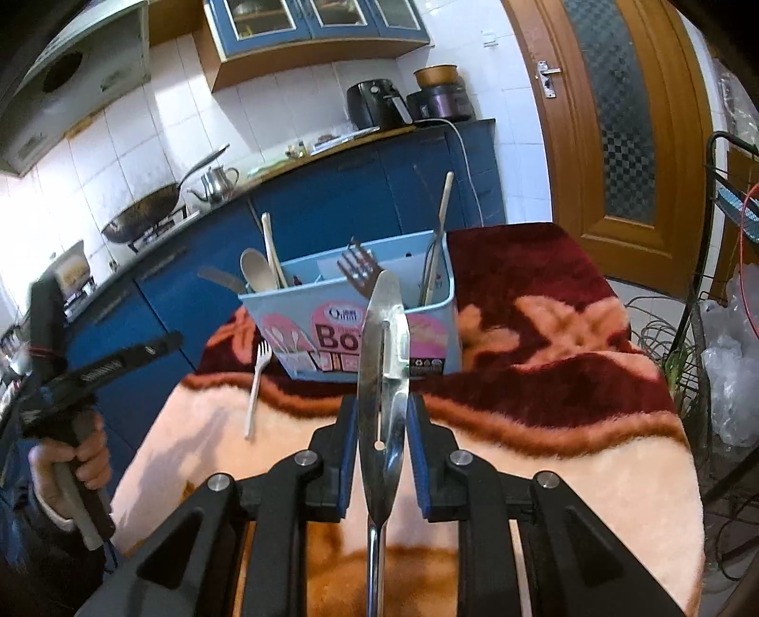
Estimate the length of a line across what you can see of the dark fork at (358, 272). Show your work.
Actual size: about 2.2 cm
Endpoints: (349, 282), (373, 258)
Apparent size = sqrt((373 - 349)^2 + (282 - 258)^2) = 34 px
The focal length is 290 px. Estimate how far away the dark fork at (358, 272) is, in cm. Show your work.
Depth = focal length * actual size / apparent size = 290 * 2.2 / 34 = 18.8 cm
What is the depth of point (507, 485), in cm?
7.0
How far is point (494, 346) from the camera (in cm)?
27.0
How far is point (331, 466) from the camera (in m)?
0.078
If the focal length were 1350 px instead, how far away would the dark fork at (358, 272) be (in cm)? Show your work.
Depth = focal length * actual size / apparent size = 1350 * 2.2 / 34 = 87.4 cm
